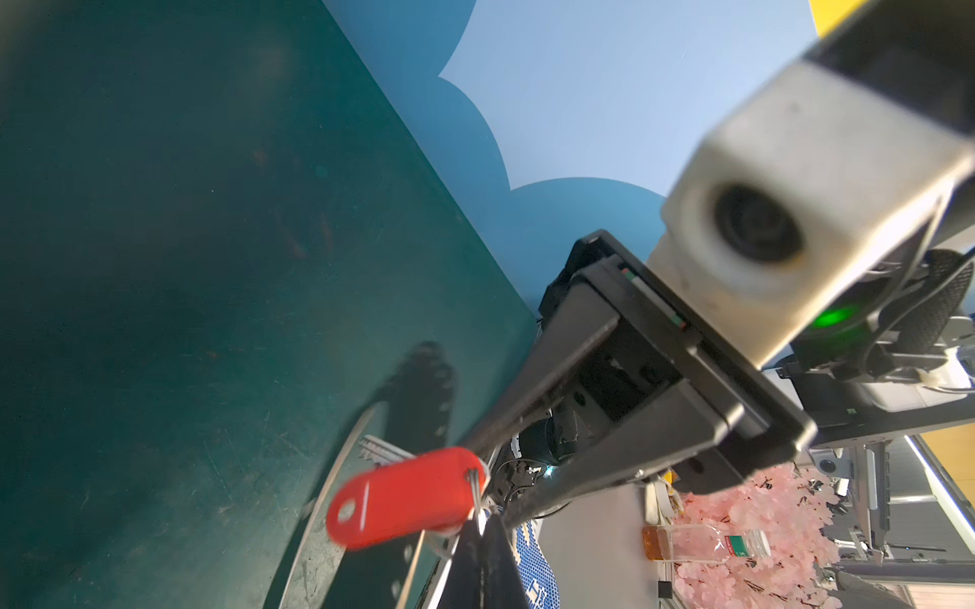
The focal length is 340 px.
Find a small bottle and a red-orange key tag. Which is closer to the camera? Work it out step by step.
Small bottle: pixel (672, 542), depth ≈ 71.8 cm
Red-orange key tag: pixel (414, 496), depth ≈ 10.5 cm
Comparison: 10.5 < 71.8
Closer: red-orange key tag
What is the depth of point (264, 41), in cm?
42.8
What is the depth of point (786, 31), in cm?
41.9
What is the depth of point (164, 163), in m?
0.300
